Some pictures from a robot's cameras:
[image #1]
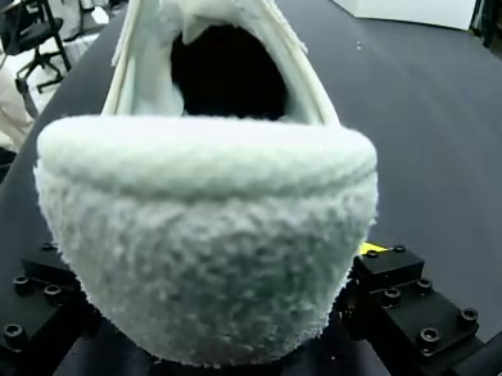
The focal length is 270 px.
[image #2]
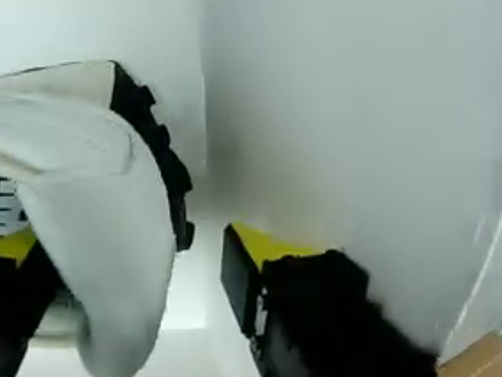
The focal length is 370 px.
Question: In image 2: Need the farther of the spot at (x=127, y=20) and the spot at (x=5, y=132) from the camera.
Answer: spot at (x=127, y=20)

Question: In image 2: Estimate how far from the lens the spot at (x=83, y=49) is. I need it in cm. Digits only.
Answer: 13.8

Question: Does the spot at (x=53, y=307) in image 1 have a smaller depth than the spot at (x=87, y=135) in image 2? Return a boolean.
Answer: True

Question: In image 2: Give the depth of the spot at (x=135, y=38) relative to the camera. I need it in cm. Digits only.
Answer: 14.3

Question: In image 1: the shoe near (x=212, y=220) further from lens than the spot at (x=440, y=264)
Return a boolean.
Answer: False

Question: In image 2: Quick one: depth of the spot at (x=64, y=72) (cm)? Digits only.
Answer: 13.5

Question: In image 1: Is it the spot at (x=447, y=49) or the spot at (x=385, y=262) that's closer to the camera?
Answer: spot at (x=385, y=262)

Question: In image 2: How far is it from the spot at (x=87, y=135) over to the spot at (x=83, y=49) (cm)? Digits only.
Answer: 7.3

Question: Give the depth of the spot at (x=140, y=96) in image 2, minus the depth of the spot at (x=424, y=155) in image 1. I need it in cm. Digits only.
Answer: -2.3

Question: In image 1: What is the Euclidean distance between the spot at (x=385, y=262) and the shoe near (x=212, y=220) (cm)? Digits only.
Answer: 6.3

